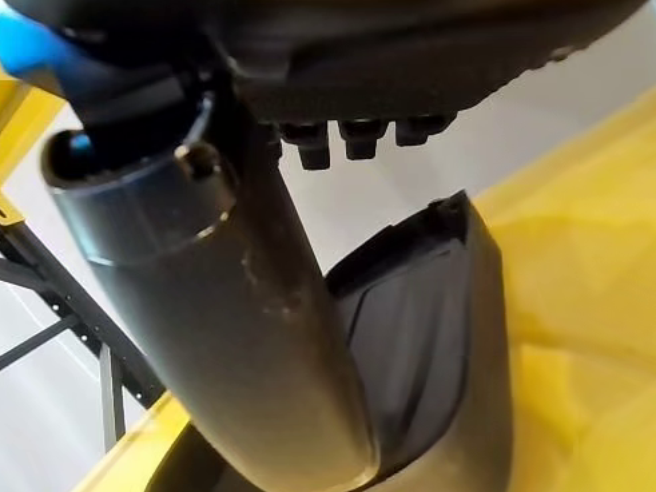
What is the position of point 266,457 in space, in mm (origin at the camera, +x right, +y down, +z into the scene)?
(-11, 37, 68)

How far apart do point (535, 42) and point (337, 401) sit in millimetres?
61

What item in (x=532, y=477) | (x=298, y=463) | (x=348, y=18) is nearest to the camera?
(x=348, y=18)

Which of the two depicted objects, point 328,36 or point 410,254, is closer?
point 328,36

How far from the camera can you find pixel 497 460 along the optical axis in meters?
0.10

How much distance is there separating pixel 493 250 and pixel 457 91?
15.1cm

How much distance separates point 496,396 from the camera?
0.11m

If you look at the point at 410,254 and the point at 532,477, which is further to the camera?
the point at 410,254

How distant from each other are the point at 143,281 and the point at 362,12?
4.3cm

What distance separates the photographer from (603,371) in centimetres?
13.5

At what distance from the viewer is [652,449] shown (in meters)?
0.10

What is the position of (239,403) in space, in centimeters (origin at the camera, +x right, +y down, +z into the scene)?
(-1.4, 2.5, 6.2)

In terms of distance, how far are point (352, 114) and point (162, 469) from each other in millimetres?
169

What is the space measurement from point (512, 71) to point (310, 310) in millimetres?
46

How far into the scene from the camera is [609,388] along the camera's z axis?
12.9 cm

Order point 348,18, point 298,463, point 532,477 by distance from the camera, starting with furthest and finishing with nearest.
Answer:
1. point 532,477
2. point 298,463
3. point 348,18

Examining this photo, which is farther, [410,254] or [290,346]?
[410,254]

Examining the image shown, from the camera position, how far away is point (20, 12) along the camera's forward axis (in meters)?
0.05

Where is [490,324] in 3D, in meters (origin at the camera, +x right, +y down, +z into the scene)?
(0.052, 0.025, 0.128)

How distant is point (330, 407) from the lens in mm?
66

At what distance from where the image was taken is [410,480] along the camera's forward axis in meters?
0.08

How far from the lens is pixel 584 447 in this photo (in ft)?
0.38

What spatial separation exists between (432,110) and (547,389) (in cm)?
11.9
